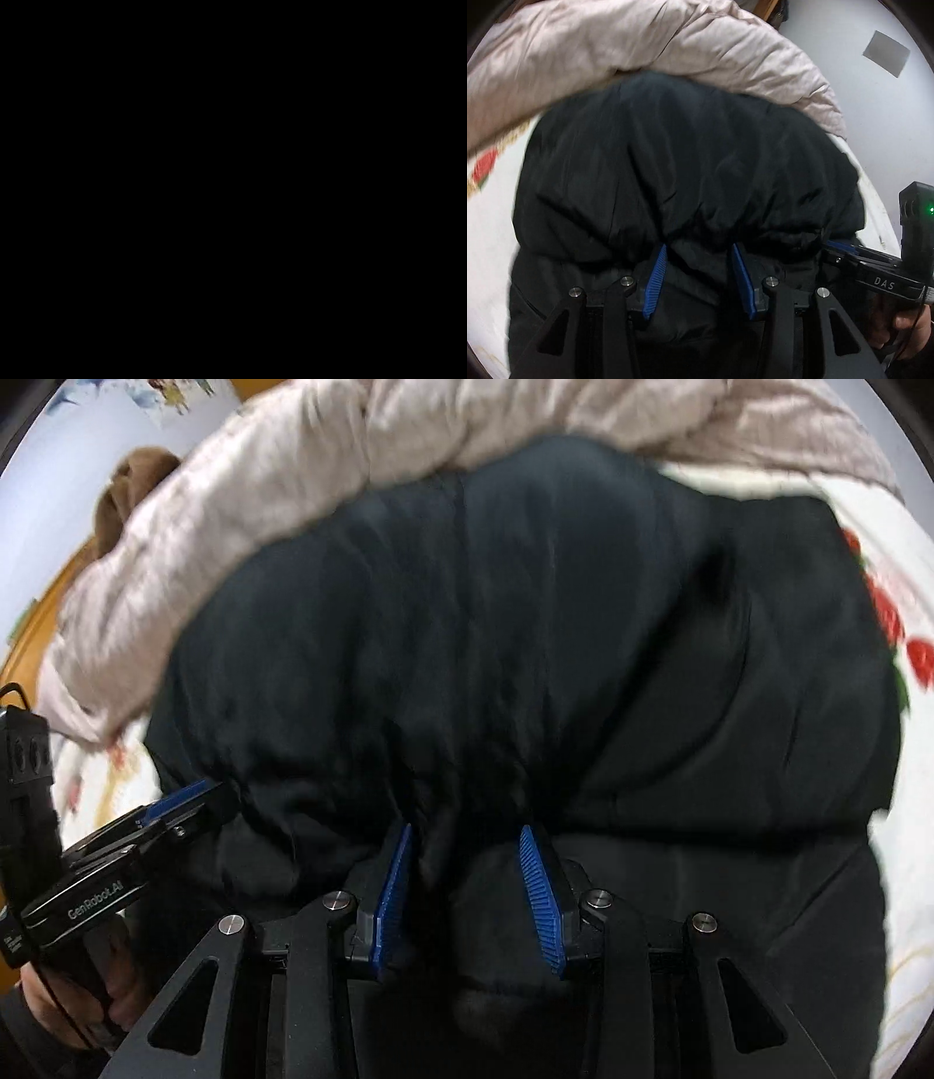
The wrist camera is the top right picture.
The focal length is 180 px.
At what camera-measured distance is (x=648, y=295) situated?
7.2cm

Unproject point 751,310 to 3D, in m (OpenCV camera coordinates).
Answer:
(0.023, 0.047, 0.063)

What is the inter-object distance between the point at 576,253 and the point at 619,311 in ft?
0.197

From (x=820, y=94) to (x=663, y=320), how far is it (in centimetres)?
65.8

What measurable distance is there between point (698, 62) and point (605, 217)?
0.408 m

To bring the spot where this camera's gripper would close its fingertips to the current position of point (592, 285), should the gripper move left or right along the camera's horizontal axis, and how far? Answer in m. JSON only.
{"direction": "left", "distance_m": 0.070}

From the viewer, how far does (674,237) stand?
0.113 meters

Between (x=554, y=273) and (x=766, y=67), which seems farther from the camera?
(x=766, y=67)

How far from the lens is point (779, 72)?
34.7 cm

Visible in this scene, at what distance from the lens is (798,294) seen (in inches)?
2.66

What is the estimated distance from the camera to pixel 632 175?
107mm

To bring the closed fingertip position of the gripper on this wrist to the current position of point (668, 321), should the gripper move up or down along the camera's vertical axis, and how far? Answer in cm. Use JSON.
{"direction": "down", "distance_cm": 4.3}

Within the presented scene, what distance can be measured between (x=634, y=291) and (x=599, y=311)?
0.069 ft

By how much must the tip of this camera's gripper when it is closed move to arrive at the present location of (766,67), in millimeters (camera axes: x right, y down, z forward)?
(174, -372, 210)

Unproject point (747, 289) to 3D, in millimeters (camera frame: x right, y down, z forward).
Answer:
(23, 42, 75)

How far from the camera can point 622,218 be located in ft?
0.326

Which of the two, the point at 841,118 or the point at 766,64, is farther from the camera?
the point at 841,118

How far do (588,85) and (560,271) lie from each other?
33.9 centimetres

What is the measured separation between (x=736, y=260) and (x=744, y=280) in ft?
0.061

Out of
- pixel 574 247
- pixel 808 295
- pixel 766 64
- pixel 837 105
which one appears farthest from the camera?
pixel 837 105

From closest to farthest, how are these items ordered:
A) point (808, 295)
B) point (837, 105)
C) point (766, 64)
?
1. point (808, 295)
2. point (766, 64)
3. point (837, 105)

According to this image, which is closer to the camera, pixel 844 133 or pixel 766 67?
pixel 766 67

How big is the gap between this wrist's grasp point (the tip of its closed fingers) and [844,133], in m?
0.748

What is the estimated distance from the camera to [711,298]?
0.111 meters

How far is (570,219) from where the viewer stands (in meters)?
0.091

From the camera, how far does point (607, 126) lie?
4.13 inches

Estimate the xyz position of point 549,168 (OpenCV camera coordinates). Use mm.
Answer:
(-98, -21, 86)
